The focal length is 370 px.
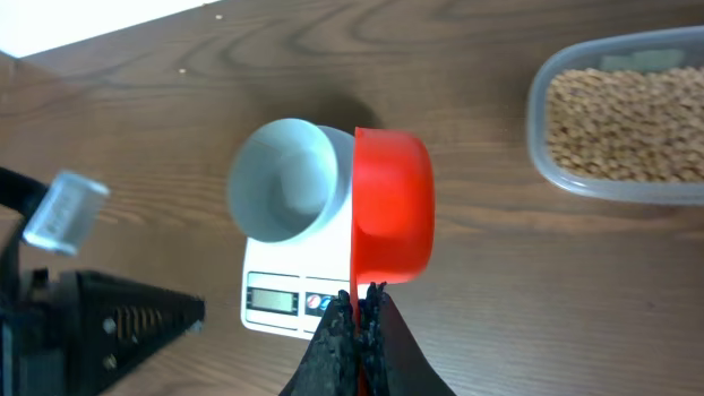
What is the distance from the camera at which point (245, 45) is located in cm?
51.7

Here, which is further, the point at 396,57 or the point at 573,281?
the point at 396,57

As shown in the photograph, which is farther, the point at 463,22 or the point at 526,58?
the point at 463,22

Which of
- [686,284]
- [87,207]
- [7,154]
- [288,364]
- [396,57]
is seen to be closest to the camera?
[87,207]

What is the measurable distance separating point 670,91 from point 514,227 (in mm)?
152

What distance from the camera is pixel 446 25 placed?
402 mm

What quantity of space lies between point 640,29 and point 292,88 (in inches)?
14.27

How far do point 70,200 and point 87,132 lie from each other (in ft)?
1.746

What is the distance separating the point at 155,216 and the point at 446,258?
0.400 metres

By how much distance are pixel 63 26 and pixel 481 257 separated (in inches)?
31.92

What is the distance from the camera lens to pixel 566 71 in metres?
0.287

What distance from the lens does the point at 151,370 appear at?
45.4 cm

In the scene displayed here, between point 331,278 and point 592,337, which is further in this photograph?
point 331,278

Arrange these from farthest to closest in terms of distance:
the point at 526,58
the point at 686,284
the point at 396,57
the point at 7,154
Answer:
the point at 7,154
the point at 396,57
the point at 526,58
the point at 686,284

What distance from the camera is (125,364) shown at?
21.8 centimetres

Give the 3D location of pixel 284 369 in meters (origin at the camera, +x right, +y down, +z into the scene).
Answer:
(-0.071, 0.181, 0.387)

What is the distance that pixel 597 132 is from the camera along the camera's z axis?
0.906 ft

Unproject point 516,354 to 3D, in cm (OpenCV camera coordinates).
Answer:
(13.9, 13.2, 30.9)

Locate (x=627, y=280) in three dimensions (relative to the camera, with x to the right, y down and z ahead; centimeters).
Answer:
(22.0, 6.5, 29.2)

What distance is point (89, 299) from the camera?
201 mm

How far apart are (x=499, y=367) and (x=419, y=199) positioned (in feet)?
0.899

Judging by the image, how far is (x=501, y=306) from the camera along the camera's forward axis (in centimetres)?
32.2

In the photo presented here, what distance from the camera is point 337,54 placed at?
45.0cm
